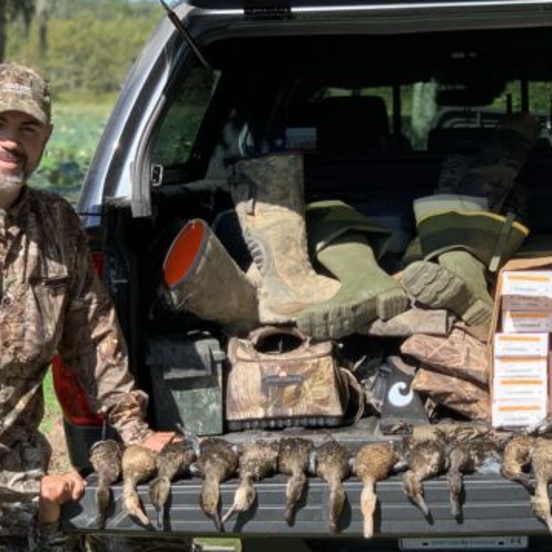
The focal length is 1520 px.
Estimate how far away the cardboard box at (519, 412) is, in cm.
447.7
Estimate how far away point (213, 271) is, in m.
4.629
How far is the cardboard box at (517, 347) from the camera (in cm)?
450.0
